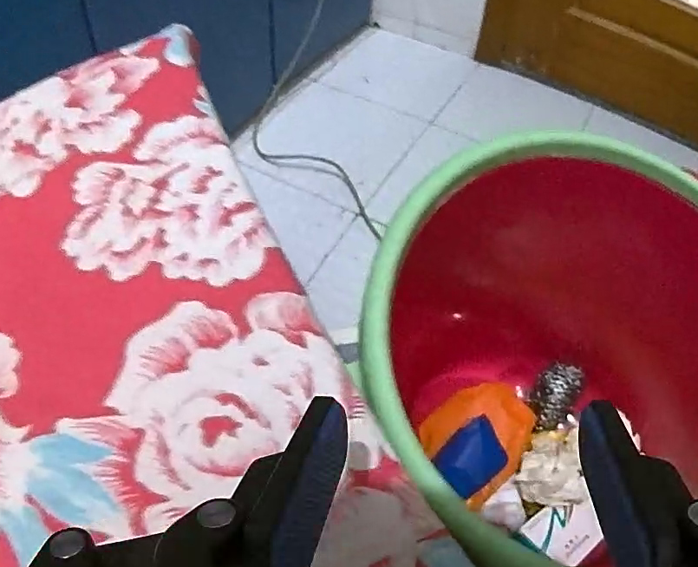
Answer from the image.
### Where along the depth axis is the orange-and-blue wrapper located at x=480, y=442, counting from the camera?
around 0.352 metres

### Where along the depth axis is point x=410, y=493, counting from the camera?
around 0.161 metres

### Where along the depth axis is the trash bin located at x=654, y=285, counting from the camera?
around 0.312 metres

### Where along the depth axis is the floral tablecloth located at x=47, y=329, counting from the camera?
around 0.197 metres

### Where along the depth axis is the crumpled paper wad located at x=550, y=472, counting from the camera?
around 0.341 metres

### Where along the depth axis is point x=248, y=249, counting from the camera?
around 0.216 metres

